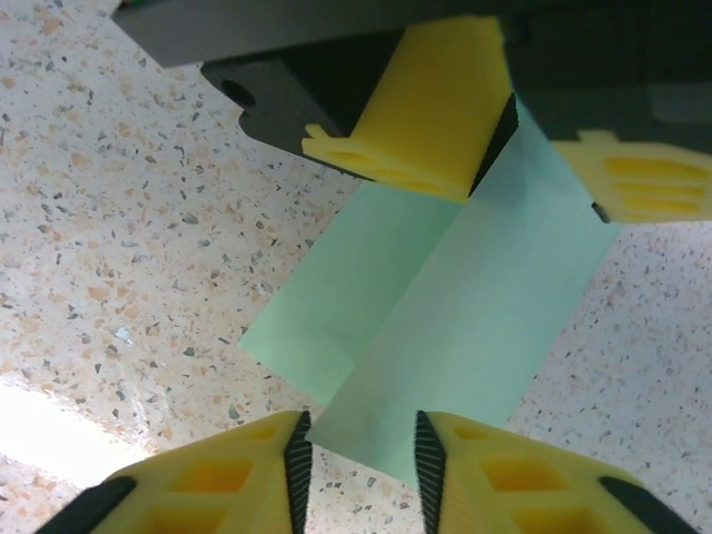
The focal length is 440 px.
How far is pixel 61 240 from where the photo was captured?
4.77 inches

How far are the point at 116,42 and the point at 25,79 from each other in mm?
26

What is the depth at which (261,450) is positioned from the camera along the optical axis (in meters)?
0.071

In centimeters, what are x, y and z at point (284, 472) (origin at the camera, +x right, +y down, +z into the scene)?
(-1.1, 3.1, 6.6)

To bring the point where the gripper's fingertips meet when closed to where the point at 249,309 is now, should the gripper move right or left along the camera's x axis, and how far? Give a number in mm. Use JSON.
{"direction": "left", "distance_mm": 35}

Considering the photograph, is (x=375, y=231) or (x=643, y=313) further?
(x=643, y=313)

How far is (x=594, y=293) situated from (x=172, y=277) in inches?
6.14

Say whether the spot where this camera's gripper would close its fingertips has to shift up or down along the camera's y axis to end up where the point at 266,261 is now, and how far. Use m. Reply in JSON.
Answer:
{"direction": "up", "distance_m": 0.038}

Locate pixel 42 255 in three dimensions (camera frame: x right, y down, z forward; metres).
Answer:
(-0.088, -0.005, 0.120)

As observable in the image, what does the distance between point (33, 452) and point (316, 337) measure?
0.084 metres

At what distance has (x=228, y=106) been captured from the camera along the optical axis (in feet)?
0.441

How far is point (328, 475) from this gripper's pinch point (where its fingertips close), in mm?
59

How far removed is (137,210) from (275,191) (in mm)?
41

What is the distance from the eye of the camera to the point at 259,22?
4.2cm

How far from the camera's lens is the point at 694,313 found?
188 mm

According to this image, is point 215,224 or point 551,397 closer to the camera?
point 215,224

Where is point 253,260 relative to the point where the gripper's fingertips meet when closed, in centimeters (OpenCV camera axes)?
(-3.4, -3.8, 4.3)

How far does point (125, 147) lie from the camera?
126 mm

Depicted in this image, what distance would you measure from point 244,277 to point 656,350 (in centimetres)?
17.1

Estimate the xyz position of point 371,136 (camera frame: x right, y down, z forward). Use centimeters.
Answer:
(0.2, -2.3, 7.3)

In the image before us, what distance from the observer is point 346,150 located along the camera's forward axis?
0.075m

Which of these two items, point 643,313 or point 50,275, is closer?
point 50,275

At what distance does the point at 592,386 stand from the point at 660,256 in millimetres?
64

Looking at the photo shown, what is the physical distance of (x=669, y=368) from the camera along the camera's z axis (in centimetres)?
18.4

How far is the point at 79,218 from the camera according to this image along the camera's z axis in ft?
0.402
